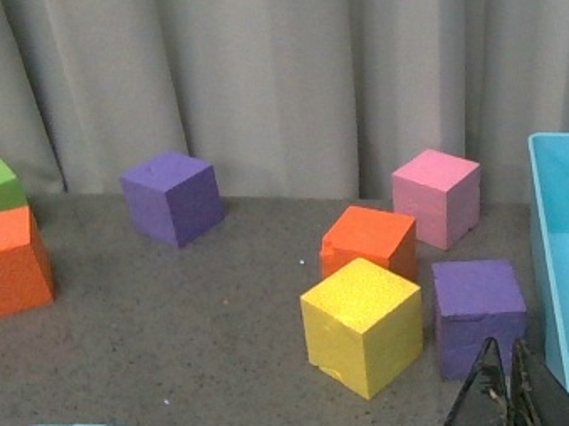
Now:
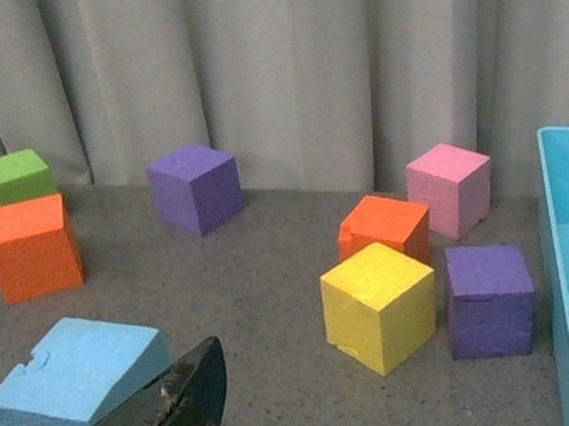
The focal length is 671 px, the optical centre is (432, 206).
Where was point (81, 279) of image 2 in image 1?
[50, 296]
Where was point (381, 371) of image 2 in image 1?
[366, 395]
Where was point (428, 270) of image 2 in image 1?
[414, 288]
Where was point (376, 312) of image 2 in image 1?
[360, 335]
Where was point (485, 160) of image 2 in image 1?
[475, 167]
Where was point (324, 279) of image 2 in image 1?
[305, 298]
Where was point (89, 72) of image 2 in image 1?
[60, 77]
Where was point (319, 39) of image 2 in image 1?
[300, 42]
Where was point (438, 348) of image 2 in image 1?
[426, 367]
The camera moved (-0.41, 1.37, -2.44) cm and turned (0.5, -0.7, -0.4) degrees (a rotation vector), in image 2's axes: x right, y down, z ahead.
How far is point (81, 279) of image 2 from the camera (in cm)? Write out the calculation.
In image 1: (50, 296)
Lens distortion: small
Corrected for the turn = (50, 296) rotated by (-0.5, 0.7, 0.4) degrees = (60, 299)
Shift in x = 60 − 81 = -21 px
Pixels from centre = 60 − 432 = -372 px
Depth = (focal length × move right − pixels from centre × move ahead) ÷ shift = (671 × (-0.41) − (-372) × (-2.44)) ÷ (-21) = (-275.11 − 907.68) ÷ (-21) = -1182.79 ÷ (-21) = 56.3 cm
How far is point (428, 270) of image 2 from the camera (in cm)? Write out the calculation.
In image 1: (414, 288)
Lens distortion: small
Corrected for the turn = (414, 288) rotated by (-0.5, 0.7, 0.4) degrees = (422, 294)
Shift in y = 294 − 270 = 24 px
Pixels from centre = 294 − 206 = 88 px
Depth = (focal length × move down − pixels from centre × move ahead) ÷ shift = (671 × 1.37 − 88 × (-2.44)) ÷ 24 = (919.27 − (-214.72)) ÷ 24 = 1133.99 ÷ 24 = 47.2 cm
